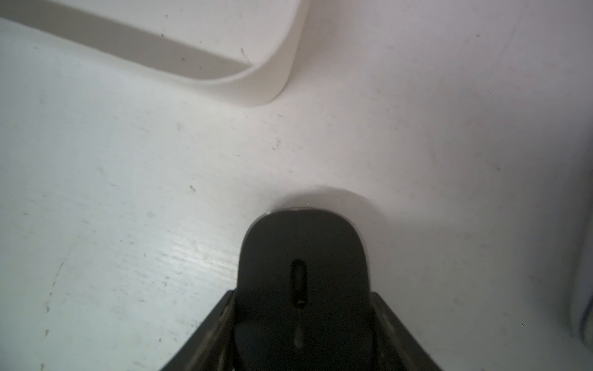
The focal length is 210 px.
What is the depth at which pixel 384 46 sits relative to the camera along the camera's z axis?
0.100m

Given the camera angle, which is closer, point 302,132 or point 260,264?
point 260,264

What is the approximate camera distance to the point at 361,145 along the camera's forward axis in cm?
10.1

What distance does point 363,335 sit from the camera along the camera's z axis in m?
0.071

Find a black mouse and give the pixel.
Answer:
(301, 243)

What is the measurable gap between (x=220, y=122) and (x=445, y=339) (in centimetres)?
14.9

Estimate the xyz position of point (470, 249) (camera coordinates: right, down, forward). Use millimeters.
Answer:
(82, 29, 99)

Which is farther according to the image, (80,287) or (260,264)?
(80,287)

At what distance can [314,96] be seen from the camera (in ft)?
0.333

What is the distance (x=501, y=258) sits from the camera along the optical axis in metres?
0.098

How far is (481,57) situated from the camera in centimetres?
9.7

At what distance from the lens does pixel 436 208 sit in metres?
0.100

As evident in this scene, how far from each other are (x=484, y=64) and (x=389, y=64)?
0.144 feet

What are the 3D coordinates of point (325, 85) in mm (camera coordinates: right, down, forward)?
(13, -45, 101)

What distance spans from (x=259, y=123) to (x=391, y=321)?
0.093 metres

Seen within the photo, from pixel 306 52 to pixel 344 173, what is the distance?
0.189ft

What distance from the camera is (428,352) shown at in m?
0.102
